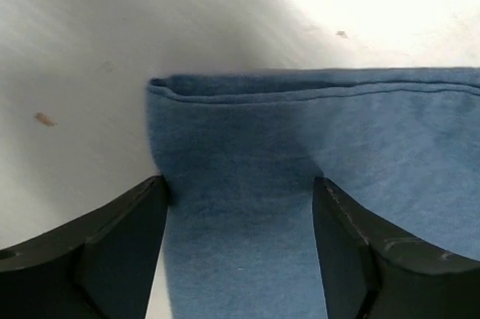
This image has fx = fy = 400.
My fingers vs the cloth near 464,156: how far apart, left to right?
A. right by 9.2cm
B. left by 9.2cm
A.
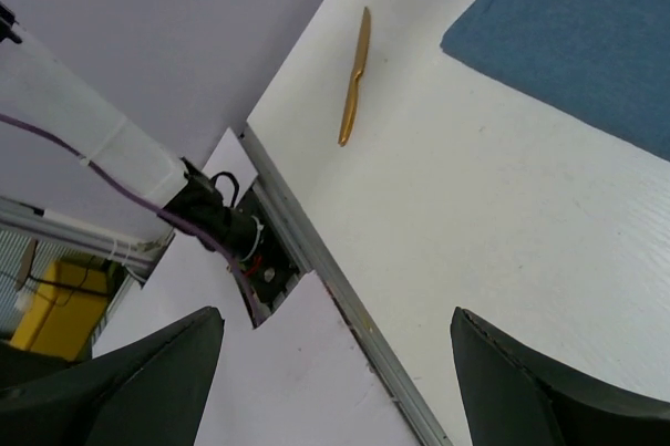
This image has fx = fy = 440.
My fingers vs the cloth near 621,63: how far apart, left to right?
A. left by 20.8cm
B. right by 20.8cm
B.
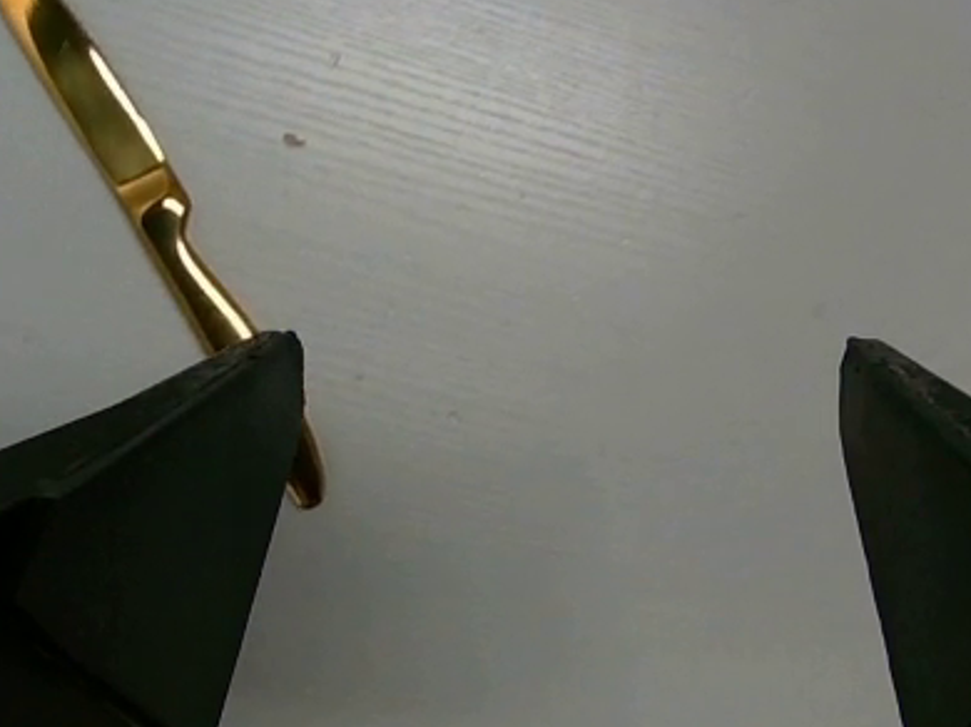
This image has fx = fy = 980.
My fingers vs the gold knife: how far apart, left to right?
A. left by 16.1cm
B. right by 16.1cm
A.
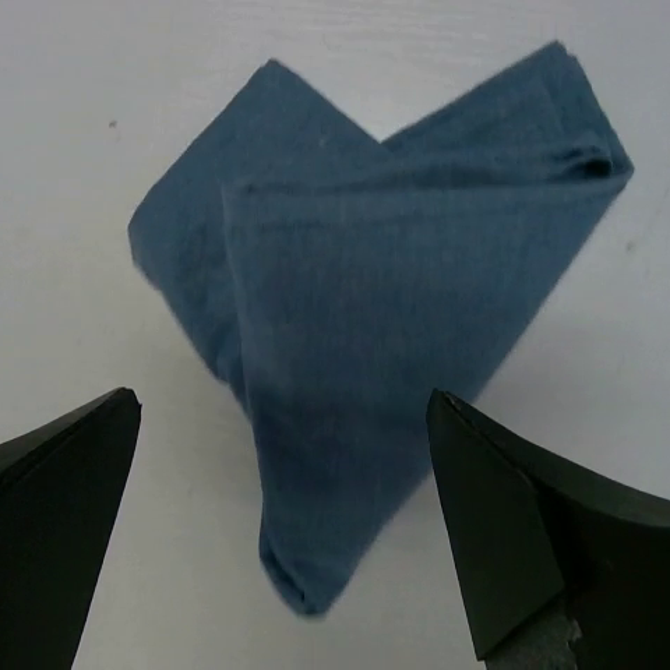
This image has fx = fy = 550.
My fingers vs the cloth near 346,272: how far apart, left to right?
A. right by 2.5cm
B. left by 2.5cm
A.
